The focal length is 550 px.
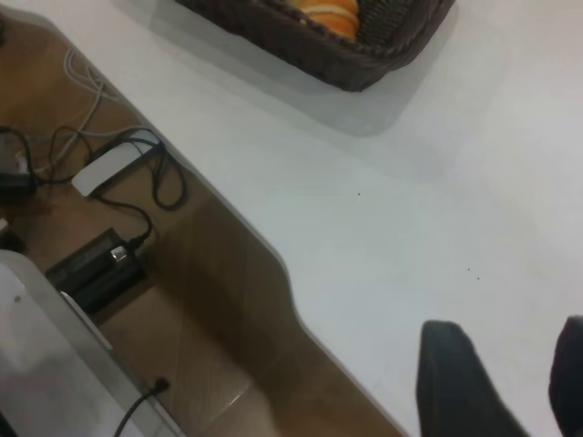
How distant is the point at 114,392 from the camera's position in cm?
65.1

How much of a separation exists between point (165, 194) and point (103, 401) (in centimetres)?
73.5

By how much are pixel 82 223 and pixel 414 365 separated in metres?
1.082

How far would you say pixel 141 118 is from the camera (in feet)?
1.572

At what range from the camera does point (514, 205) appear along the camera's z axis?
0.461 meters

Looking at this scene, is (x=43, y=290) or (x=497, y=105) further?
(x=43, y=290)

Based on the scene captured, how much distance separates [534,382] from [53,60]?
1.464 m

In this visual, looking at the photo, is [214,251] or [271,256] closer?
[271,256]

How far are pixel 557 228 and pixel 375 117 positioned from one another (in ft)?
0.573

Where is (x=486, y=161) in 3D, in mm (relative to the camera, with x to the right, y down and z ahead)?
(170, -52, 475)

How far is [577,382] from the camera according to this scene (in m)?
0.119

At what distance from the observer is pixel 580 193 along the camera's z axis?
0.469m

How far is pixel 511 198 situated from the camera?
46.3cm

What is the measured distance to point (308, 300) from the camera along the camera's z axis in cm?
42.1

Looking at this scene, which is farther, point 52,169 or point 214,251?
point 52,169

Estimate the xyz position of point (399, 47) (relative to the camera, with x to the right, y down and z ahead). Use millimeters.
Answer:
(79, -124, 393)

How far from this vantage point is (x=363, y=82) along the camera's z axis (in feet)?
1.498

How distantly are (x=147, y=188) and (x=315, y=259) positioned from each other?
973 mm

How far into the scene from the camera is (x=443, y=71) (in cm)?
50.7

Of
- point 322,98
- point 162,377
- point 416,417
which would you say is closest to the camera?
point 416,417

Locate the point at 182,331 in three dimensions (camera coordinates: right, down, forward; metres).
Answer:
(-0.224, 0.234, 1.194)

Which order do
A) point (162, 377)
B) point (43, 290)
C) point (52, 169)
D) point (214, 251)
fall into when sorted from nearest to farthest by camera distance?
1. point (43, 290)
2. point (162, 377)
3. point (214, 251)
4. point (52, 169)

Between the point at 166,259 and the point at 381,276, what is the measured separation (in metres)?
0.898
